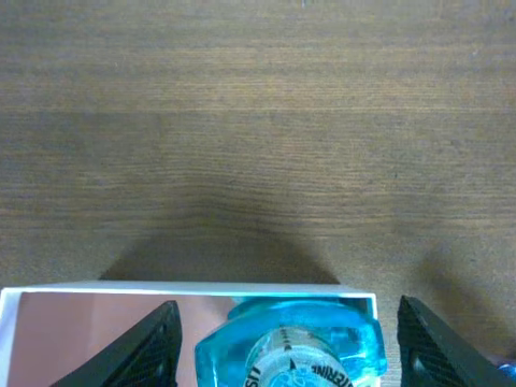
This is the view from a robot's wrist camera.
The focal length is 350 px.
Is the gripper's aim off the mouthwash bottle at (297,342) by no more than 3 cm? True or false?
true
